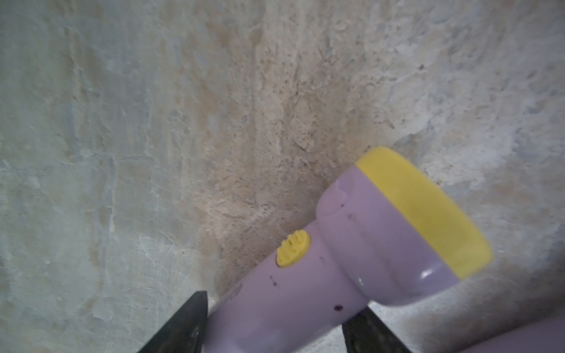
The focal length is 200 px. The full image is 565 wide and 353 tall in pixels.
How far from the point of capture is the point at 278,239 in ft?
0.34

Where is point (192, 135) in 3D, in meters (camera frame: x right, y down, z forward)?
(-0.038, -0.022, 0.093)

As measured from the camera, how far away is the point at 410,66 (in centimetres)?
7.6

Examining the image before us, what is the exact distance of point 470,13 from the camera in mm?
70

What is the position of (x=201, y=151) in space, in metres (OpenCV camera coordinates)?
(-0.035, -0.015, 0.095)

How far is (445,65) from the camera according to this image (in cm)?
7.5

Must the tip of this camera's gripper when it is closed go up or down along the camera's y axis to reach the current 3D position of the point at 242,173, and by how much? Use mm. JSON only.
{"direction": "up", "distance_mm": 56}

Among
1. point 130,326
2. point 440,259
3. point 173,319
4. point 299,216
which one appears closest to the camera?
point 440,259

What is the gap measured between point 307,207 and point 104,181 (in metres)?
0.11

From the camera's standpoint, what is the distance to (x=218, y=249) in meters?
0.11

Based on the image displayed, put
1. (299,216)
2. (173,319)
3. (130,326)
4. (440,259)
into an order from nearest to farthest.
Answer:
(440,259), (173,319), (299,216), (130,326)

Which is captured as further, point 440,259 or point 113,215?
point 113,215

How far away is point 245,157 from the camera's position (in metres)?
0.09

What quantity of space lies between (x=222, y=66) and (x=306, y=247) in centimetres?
7.6

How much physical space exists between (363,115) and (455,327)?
0.12 meters

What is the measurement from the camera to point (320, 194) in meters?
0.10

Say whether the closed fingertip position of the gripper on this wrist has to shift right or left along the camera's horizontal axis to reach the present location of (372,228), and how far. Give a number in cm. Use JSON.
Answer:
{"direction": "right", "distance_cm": 2.7}

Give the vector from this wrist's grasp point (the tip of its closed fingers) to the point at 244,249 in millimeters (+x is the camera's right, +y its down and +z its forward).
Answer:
(-16, -18, 12)

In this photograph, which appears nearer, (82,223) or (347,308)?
(347,308)

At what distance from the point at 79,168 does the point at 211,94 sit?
82 millimetres

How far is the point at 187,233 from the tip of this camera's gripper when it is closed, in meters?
0.06

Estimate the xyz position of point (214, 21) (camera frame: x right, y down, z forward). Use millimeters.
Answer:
(-24, -61, 79)

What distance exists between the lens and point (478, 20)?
7.0 centimetres

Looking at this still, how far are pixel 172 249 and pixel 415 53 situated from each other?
143mm

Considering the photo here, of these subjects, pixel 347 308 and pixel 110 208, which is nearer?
pixel 347 308

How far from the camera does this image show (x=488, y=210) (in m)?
0.09

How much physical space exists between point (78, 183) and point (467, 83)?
186 mm
